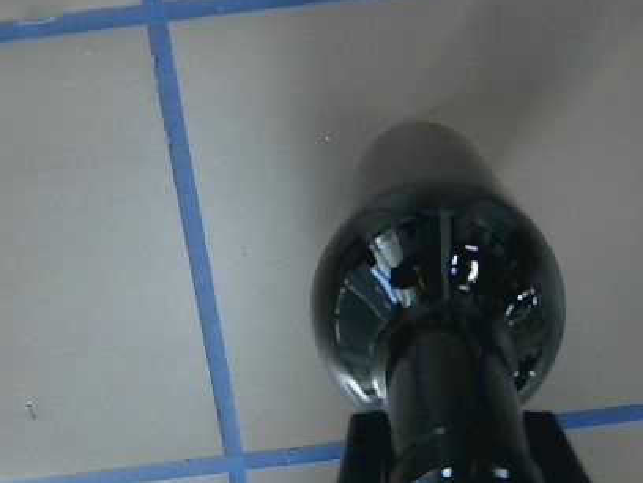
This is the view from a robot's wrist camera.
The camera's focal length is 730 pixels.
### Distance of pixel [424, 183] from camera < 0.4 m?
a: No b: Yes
b: Yes

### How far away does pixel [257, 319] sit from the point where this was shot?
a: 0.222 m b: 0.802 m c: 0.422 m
c: 0.422 m

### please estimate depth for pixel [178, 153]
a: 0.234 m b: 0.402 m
b: 0.402 m

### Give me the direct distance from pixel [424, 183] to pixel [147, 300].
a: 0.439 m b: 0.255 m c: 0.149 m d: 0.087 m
b: 0.255 m

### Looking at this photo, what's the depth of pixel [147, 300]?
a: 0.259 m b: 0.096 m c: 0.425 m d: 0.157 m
c: 0.425 m

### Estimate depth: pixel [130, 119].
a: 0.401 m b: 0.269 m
a: 0.401 m

